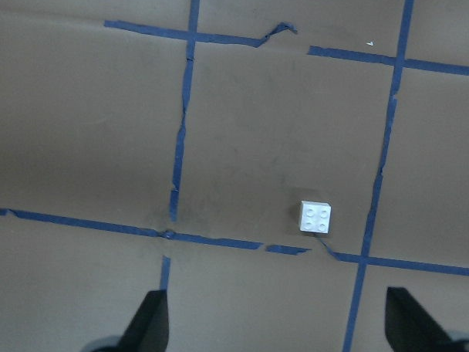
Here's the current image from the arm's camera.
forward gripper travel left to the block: 10 inches.
